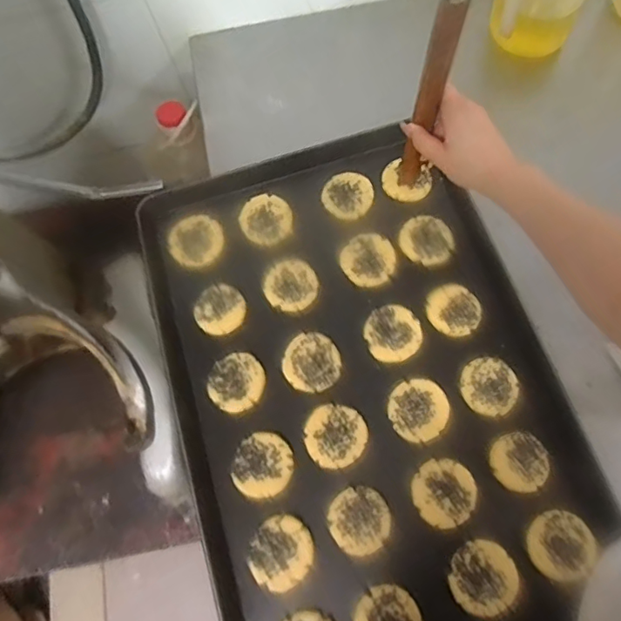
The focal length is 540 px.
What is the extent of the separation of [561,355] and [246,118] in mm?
519

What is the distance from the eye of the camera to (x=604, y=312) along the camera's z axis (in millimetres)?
400

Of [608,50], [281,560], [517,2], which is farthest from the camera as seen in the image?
[608,50]

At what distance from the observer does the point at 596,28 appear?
81.1cm

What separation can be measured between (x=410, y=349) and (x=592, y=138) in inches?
25.46

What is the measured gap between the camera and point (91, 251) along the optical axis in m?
0.938

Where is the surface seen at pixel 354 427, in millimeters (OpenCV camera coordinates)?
(49, 122, 578)

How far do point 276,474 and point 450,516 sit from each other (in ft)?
0.601

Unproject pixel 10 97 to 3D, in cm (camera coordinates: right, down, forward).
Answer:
(-43.2, -31.3, 81.0)

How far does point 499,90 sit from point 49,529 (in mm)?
993

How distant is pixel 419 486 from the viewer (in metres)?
0.558

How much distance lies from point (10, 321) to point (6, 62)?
0.365 metres

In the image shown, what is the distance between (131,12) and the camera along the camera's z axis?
765 mm

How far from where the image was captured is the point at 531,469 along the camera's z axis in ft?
1.802

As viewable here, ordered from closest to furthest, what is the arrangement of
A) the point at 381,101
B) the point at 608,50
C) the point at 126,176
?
the point at 381,101, the point at 608,50, the point at 126,176

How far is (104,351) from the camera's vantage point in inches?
30.14

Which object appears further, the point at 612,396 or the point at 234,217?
the point at 234,217

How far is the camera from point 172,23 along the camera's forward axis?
0.789 meters

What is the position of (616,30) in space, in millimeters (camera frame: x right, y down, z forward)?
(483, -442, 781)

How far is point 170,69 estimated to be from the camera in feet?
2.836

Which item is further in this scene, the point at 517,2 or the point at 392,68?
the point at 392,68

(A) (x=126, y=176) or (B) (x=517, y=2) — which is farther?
(A) (x=126, y=176)

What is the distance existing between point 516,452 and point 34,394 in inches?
30.82
